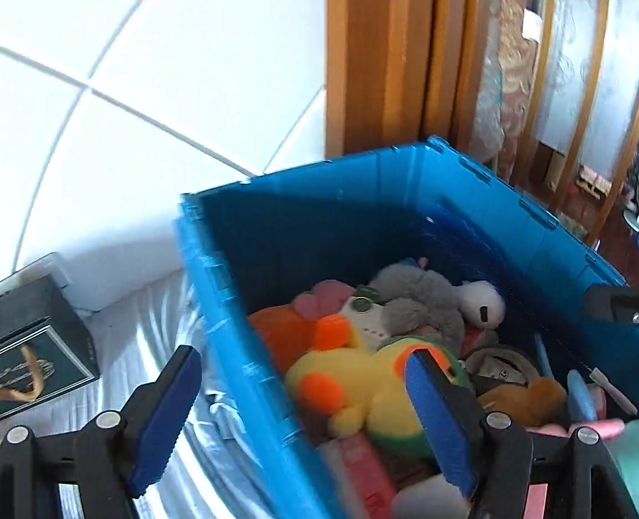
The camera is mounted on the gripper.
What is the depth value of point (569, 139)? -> Around 0.954 m
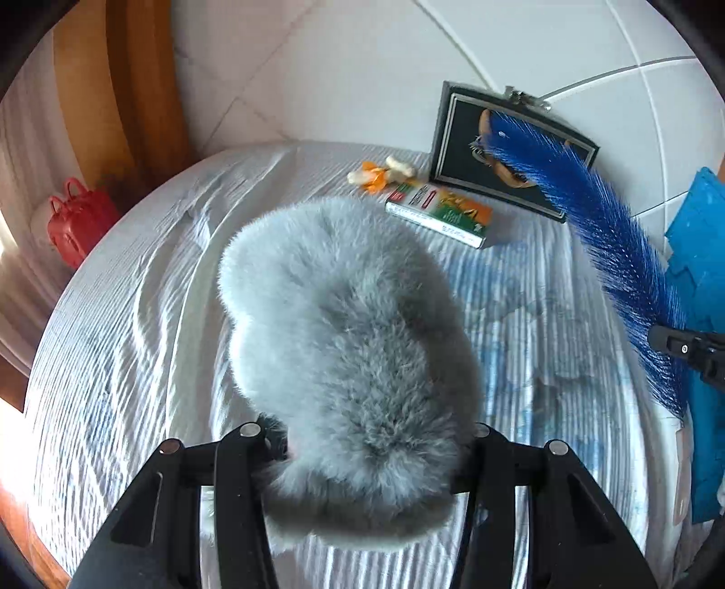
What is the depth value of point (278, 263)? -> Around 0.086 m
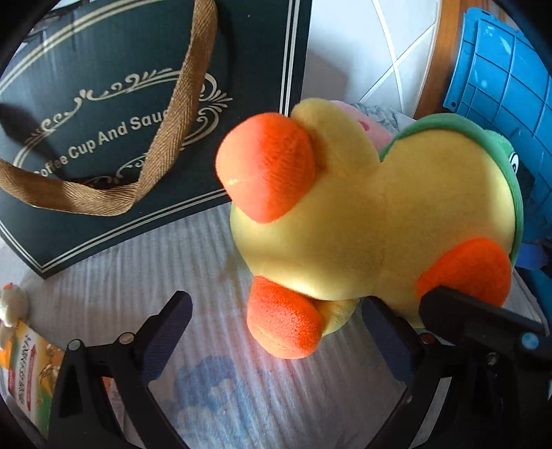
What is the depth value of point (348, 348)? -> Around 0.106 m
